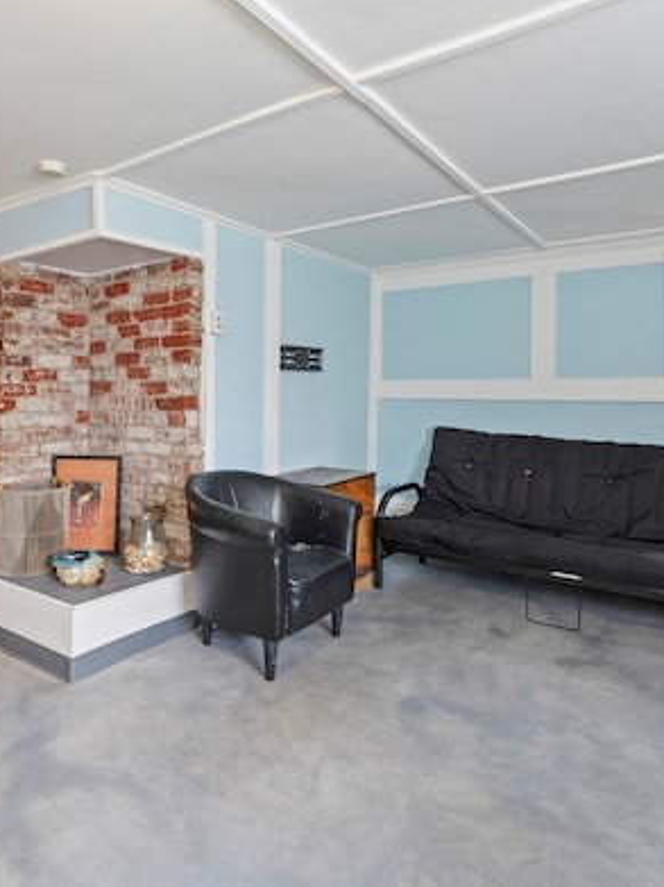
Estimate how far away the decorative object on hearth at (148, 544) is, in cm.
328.1
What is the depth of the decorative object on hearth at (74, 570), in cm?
302.7
